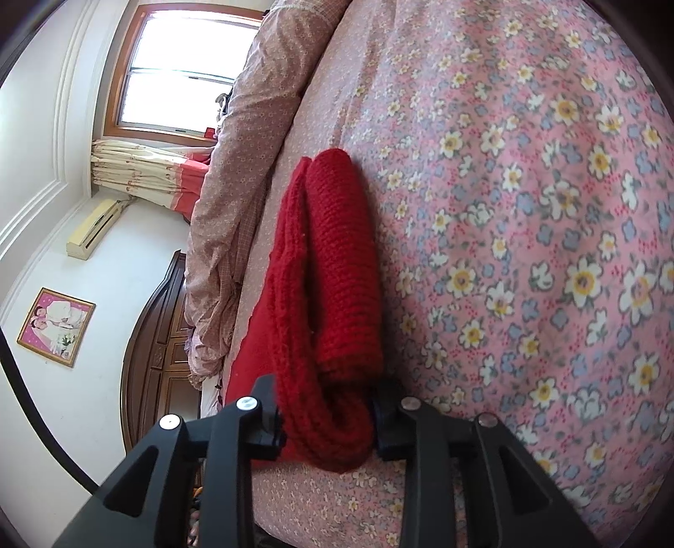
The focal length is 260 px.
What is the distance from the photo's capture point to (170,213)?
8.072 feet

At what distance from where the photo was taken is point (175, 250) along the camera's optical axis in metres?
2.177

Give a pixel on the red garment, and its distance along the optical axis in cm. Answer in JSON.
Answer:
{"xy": [337, 269], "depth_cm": 10.4}

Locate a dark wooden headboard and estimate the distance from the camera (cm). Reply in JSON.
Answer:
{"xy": [155, 337], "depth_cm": 151.9}

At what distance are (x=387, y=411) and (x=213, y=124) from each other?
9.795 ft

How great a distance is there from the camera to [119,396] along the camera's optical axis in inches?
45.11

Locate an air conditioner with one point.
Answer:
[90,229]

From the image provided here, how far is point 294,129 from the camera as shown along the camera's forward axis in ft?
1.457

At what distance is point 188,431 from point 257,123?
58.1cm

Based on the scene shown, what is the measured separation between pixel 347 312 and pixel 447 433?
0.055 metres

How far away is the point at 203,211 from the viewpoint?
581mm

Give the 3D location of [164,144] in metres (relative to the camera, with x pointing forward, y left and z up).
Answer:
(2.071, 1.746, 1.555)

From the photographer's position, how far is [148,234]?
213.8cm

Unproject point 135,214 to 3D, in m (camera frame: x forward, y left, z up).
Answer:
(2.221, 2.116, 0.823)

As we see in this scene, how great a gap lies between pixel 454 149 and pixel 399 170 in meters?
0.036

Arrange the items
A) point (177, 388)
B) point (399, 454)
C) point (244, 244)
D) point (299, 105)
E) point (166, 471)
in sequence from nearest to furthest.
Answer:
point (166, 471), point (399, 454), point (299, 105), point (244, 244), point (177, 388)

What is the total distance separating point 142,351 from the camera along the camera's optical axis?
1.400m

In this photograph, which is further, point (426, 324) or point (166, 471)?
point (426, 324)

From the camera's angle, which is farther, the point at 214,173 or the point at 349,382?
the point at 214,173

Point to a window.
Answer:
(185, 71)

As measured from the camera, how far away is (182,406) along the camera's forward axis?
1226mm

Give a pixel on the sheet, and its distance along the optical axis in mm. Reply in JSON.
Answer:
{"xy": [526, 210], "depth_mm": 52}
